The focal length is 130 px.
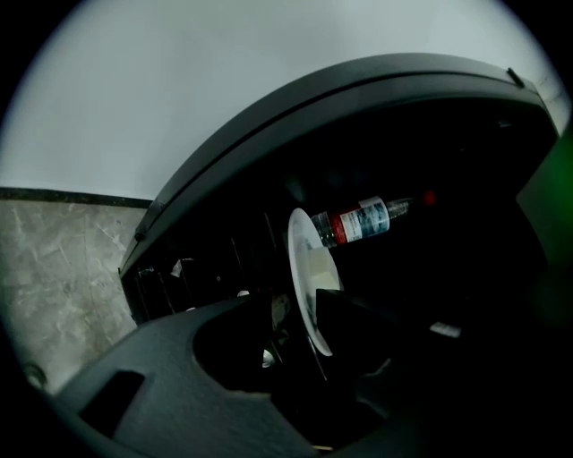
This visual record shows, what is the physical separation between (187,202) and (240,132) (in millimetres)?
46

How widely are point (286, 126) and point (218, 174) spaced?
3.6 centimetres

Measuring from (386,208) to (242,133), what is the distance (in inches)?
8.26

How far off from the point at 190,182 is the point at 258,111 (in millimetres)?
50

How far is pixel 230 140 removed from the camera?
0.167 ft

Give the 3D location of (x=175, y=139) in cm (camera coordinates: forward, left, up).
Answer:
(25.8, 30.6, 24.0)

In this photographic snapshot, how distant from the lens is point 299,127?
41 millimetres

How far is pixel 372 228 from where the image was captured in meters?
0.19

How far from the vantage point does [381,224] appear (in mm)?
182

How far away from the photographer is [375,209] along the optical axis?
0.18 metres

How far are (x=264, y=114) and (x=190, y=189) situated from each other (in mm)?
52

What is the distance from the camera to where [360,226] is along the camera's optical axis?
7.42 inches

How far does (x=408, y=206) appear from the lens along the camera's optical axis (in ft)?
0.59

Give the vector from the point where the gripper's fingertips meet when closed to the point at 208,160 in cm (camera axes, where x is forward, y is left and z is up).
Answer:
(-5.4, 4.7, 8.6)

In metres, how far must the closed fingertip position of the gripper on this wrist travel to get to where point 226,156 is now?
0.11

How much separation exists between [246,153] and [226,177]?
0.045 feet

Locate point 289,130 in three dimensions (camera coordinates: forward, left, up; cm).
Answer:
(4.2, 0.0, 3.5)

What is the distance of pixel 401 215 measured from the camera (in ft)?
0.60

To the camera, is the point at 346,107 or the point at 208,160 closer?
the point at 346,107

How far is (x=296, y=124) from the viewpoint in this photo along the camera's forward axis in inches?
1.62

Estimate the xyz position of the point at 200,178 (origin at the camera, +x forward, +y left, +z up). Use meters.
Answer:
(0.058, 0.044, 0.025)
